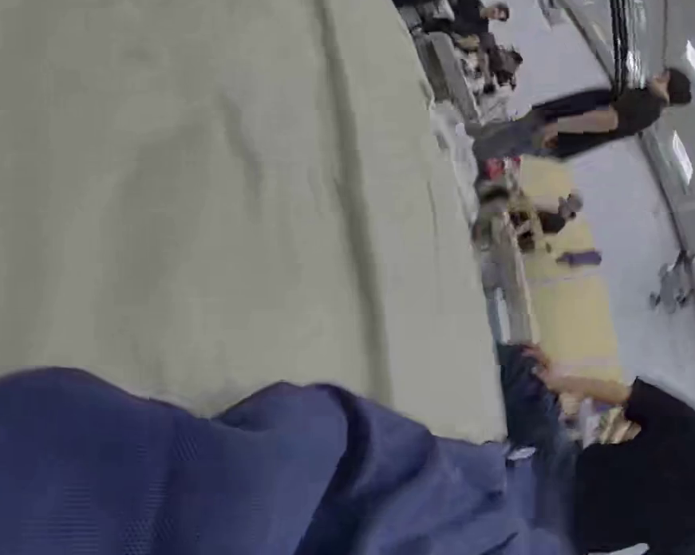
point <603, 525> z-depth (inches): 39.8
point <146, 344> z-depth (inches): 5.0
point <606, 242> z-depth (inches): 220.6
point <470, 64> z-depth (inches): 164.7
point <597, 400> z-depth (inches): 46.4
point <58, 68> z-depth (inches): 4.7
